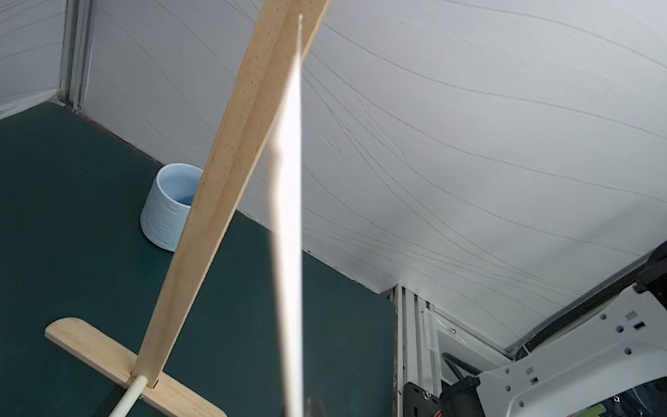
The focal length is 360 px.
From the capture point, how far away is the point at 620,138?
56.7cm

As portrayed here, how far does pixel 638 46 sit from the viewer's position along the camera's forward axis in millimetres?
512

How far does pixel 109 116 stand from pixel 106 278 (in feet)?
1.238

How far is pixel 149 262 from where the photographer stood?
48.5cm

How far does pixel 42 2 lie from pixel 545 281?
36.78 inches

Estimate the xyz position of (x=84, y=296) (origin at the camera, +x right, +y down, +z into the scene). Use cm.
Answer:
(-29.9, 9.9, 40.4)

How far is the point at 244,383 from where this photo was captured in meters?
0.438

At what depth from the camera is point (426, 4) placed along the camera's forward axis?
518 millimetres

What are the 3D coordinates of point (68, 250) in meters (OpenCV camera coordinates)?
(-0.339, 0.051, 0.433)

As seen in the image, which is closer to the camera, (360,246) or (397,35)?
(397,35)

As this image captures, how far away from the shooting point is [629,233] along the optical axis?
0.634 m

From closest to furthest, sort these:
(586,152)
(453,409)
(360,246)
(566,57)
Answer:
1. (453,409)
2. (566,57)
3. (586,152)
4. (360,246)

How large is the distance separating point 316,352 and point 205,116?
0.429 metres

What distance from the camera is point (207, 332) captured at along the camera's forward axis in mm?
459

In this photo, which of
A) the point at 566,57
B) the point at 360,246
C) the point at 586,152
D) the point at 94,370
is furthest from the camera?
the point at 360,246

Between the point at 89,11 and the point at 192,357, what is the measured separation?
551 millimetres

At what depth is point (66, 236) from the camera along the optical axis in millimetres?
444

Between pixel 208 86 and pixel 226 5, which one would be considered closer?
pixel 226 5

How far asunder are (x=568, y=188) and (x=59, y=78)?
87.5 cm

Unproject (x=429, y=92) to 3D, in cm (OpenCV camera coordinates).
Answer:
(14.2, -16.3, 57.1)

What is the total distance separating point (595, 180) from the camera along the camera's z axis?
60.1cm

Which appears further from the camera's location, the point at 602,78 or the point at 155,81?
the point at 155,81

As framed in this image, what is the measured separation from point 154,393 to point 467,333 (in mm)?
615
